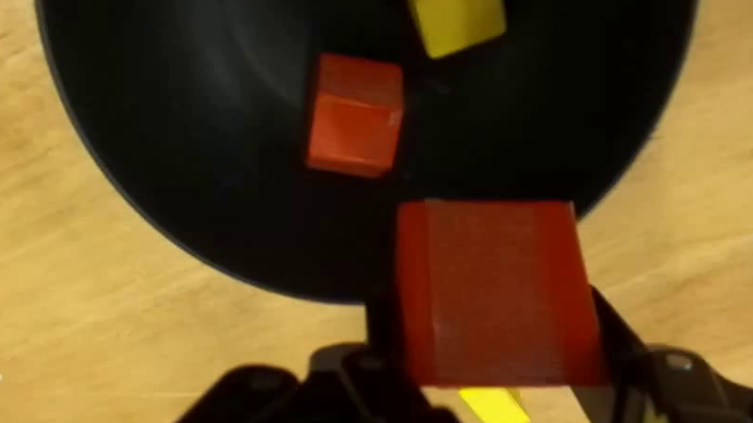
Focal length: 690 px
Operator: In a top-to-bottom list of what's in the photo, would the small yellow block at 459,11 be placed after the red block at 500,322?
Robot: No
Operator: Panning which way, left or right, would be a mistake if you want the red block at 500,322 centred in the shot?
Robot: Left
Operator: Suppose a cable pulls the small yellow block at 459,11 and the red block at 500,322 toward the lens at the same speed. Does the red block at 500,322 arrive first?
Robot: Yes
